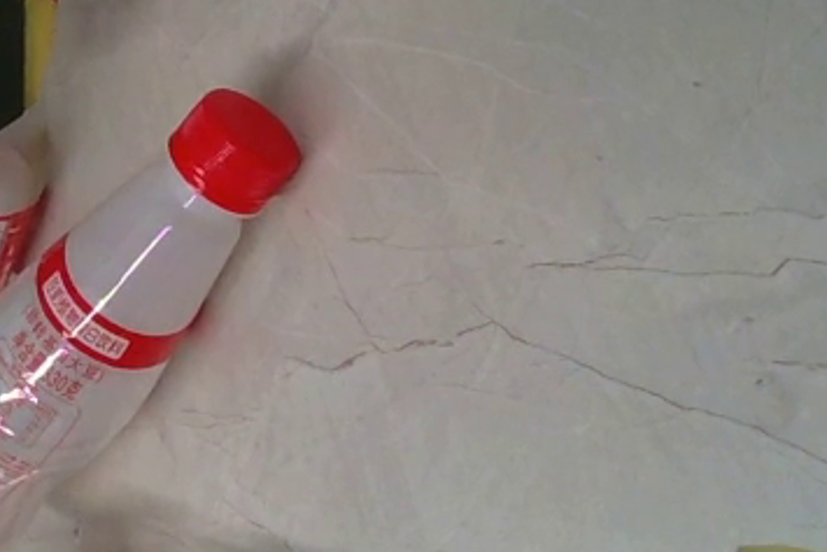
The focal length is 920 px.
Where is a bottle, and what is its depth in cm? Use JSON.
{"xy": [75, 343], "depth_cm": 25.3}
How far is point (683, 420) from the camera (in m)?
0.166
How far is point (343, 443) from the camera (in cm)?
23.2
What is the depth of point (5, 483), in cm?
28.3
